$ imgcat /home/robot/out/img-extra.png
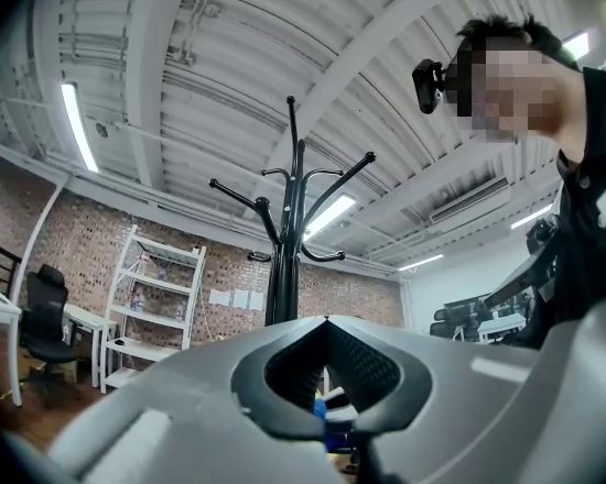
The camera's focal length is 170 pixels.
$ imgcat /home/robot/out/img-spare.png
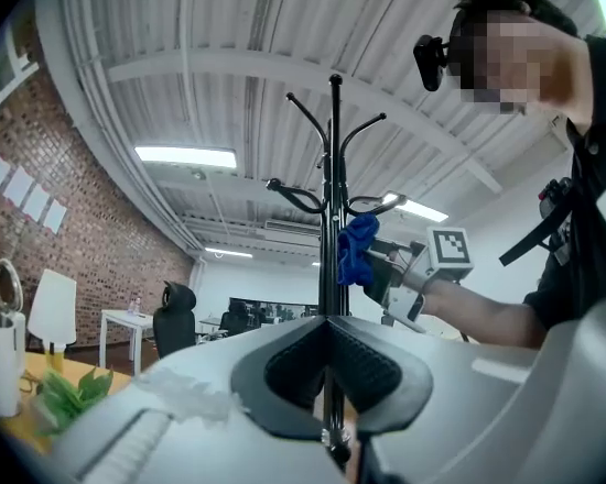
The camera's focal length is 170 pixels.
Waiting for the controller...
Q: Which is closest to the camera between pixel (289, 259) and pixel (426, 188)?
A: pixel (426, 188)
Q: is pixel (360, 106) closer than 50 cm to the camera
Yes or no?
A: No
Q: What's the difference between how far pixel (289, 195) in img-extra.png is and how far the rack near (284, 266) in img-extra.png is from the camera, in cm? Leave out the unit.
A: 7
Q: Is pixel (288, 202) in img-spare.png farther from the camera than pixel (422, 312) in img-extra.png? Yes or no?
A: No
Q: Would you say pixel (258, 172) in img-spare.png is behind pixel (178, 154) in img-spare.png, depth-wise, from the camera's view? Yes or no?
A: Yes
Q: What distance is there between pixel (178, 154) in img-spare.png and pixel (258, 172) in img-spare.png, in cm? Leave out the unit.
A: 115
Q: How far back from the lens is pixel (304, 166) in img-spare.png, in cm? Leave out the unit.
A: 214
